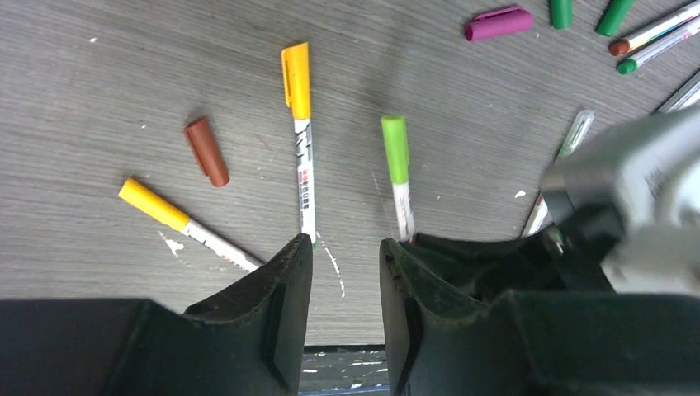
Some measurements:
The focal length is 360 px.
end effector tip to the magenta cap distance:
17.5 cm
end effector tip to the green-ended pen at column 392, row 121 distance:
7.4 cm
